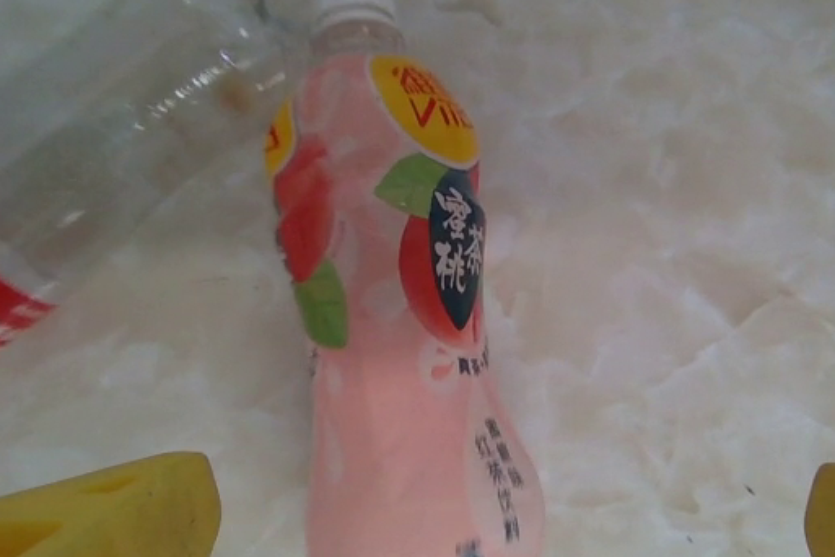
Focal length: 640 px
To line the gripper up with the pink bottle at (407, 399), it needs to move 1.1 inches to the left.
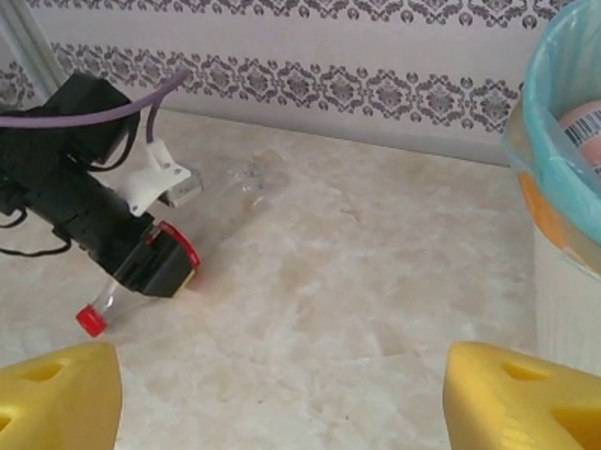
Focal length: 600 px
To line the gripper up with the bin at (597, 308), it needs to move 5.9 inches to the right.
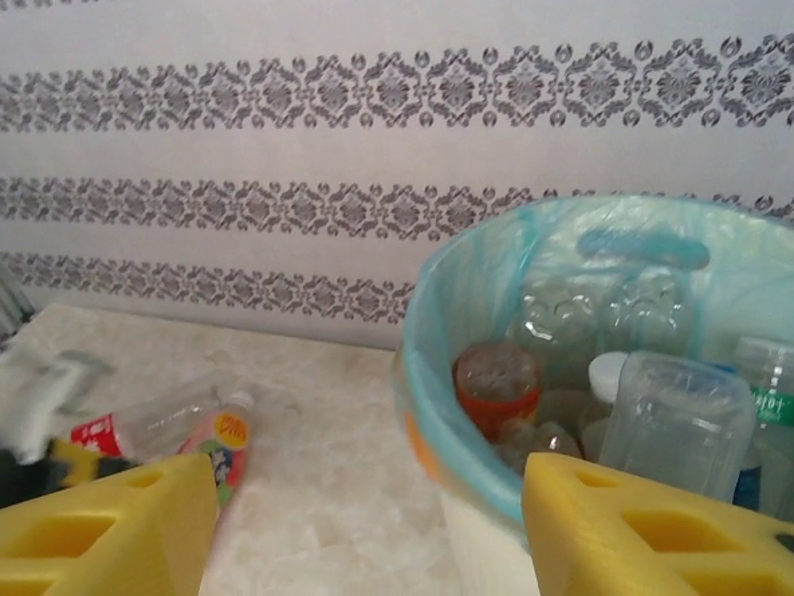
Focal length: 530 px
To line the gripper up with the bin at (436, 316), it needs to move 1.7 inches to the right.
